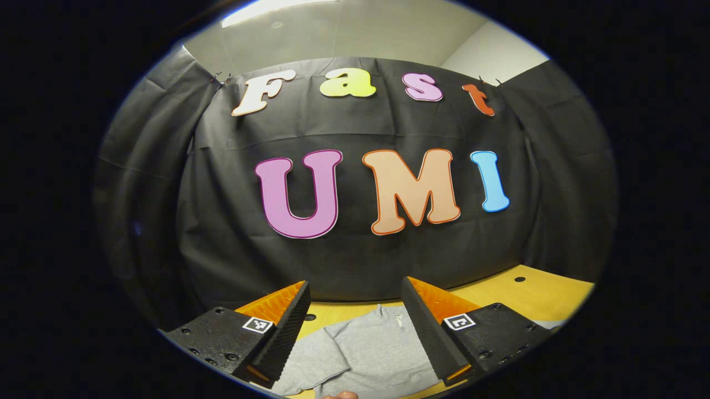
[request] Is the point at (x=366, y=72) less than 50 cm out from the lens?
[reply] no
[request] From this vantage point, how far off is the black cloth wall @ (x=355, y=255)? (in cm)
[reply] roughly 57.7 cm
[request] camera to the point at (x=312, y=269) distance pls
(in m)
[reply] roughly 0.564 m
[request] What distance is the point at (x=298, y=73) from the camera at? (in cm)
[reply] roughly 64.4 cm
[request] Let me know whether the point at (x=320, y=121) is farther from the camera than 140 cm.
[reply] no
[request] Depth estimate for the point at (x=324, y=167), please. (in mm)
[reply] roughly 559 mm
